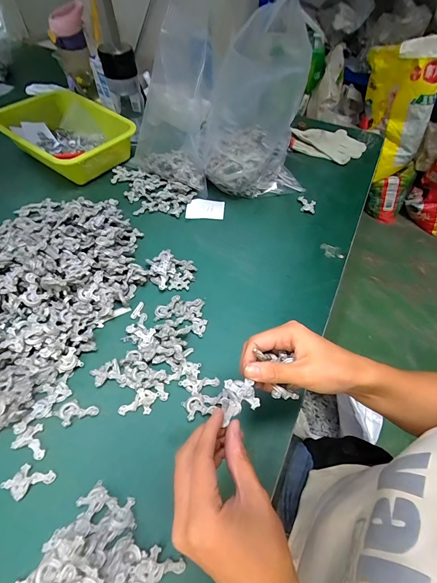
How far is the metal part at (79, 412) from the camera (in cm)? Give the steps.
Opposite edges: (61, 424), (99, 409)
True span ≈ 5.0 cm
Span in the image = √((99 - 61)² + (424 - 409)²) = 41 px
Focal length ≈ 300 px
Depth = focal length · true span / span in the image = 300 · 5.0 / 41 = 36.6 cm
